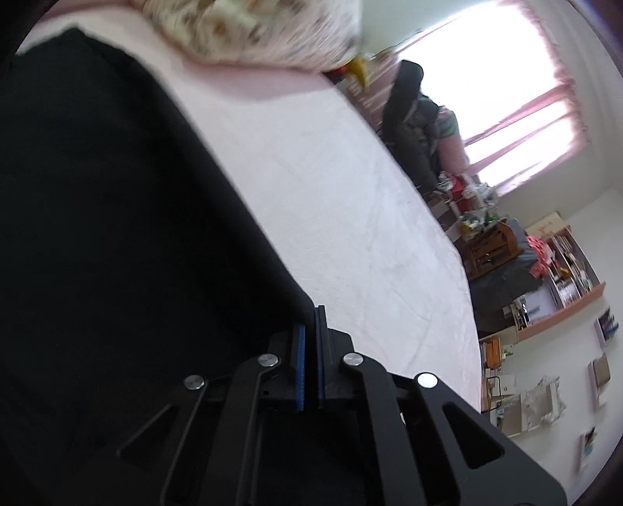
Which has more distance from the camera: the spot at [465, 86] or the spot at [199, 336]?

spot at [465, 86]

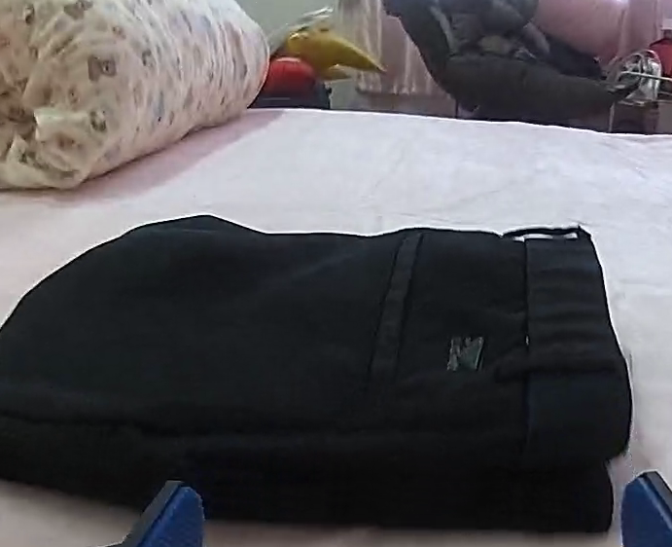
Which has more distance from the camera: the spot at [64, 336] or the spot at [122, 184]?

spot at [122, 184]

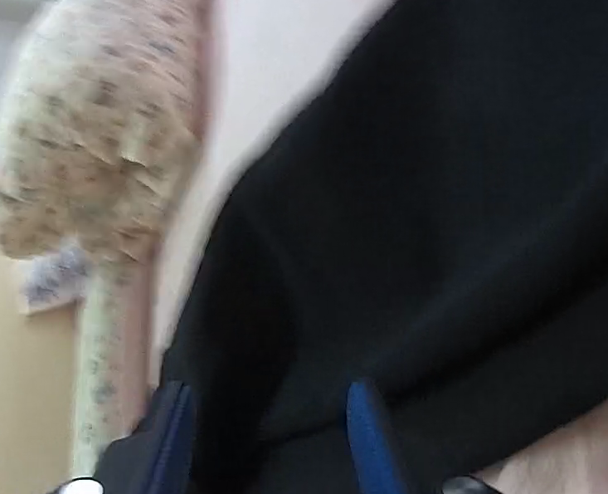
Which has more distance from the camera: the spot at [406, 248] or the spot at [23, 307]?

spot at [23, 307]

